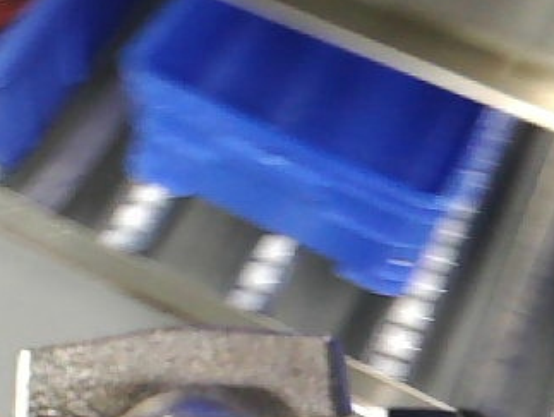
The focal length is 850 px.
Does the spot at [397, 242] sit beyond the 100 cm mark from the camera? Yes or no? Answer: no
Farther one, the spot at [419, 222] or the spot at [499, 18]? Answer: spot at [419, 222]
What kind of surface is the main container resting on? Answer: It is resting on a rack with sloping rows of small pale rollers.
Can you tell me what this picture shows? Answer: A blurry, tilted view of a blue plastic bin on a roller rack, with part of another blue object at the left and a grey speckled piece at the bottom.
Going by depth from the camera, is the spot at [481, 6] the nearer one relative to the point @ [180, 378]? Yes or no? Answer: no
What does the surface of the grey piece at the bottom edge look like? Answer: Speckled and rough-looking
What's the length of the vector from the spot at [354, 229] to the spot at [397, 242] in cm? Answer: 4.4
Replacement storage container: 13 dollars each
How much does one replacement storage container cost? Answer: One replacement storage container costs 13 dollars.
